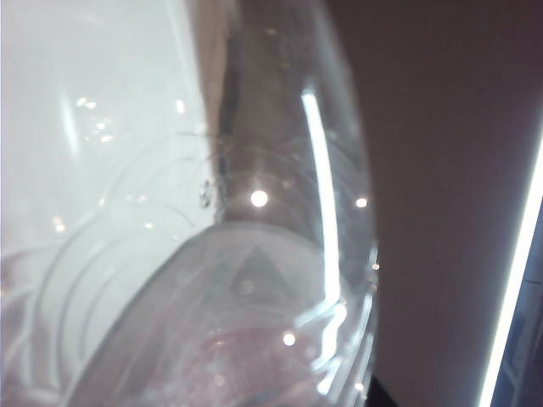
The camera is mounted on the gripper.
Question: Compute the norm of the vector from the surface at (512,40) to the surface at (402,220). Reply in plain English.
Answer: It comes to 19.5 cm.

Question: Depth to the surface at (512,40), please. Reply in plain English.
Answer: About 35.9 cm from the camera.

Question: I want to know how far the surface at (394,170) is from the camera. Reply in plain English.
Answer: I'd estimate 39.8 cm.

Question: Estimate depth: the surface at (503,242). Reply in plain English.
Answer: Approximately 37.2 cm.

Question: Let me know the depth of the surface at (453,103). Reply in plain English.
Answer: Approximately 37.8 cm.

